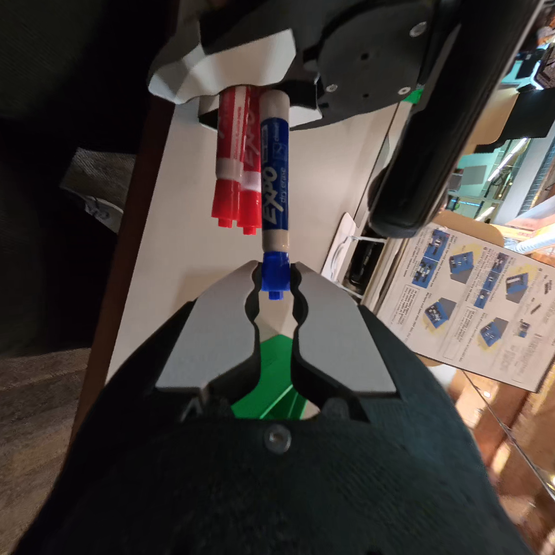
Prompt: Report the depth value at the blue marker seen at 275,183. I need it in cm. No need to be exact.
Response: 13 cm

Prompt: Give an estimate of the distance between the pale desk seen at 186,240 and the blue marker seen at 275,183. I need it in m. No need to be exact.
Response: 0.12 m

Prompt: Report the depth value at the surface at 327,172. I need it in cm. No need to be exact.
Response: 41 cm

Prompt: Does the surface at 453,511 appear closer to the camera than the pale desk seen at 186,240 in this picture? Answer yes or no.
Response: yes

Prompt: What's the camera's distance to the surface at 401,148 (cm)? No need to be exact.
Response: 10 cm

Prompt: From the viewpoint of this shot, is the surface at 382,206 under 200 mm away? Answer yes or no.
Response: yes

